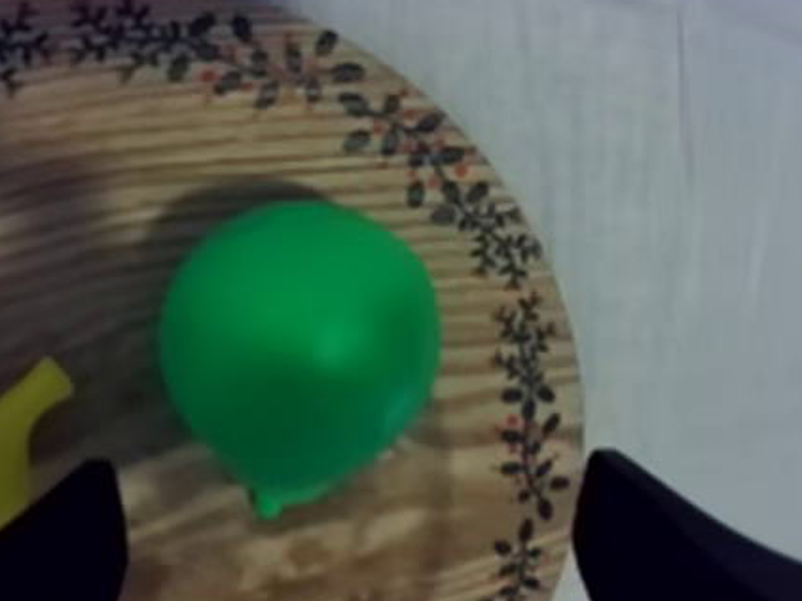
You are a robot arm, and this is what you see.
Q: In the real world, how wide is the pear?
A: Around 71 mm.
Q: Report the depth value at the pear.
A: Around 169 mm.
